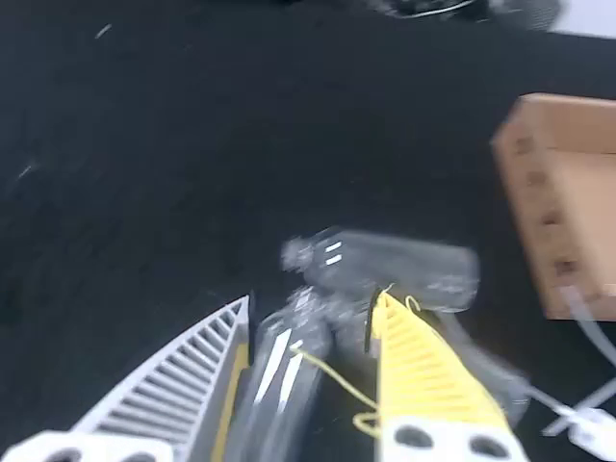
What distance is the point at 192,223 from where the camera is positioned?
27.7 centimetres

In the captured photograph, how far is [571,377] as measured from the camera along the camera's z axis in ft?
0.878

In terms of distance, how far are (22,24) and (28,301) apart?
0.222 metres

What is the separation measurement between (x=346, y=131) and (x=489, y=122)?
122 millimetres

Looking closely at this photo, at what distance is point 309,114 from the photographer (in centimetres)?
32.6

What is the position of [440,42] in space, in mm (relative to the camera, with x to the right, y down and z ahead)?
(127, -160, 387)

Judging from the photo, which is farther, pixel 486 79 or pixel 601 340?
pixel 486 79

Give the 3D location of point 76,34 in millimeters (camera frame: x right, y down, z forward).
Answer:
(-167, -145, 334)

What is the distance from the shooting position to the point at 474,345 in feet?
0.877

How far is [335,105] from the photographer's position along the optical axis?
333 mm

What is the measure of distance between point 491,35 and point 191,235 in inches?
12.83

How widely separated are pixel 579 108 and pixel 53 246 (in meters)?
0.361

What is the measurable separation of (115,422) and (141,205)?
0.701ft

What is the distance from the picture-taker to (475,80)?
372mm

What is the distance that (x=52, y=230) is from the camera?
26.6 cm

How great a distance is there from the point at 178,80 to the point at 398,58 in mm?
183

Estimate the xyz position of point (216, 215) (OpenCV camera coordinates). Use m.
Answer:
(-0.051, -0.006, 0.281)

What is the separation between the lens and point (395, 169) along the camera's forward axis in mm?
316

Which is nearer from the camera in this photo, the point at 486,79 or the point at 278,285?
the point at 278,285

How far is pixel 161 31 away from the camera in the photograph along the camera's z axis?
0.344 metres
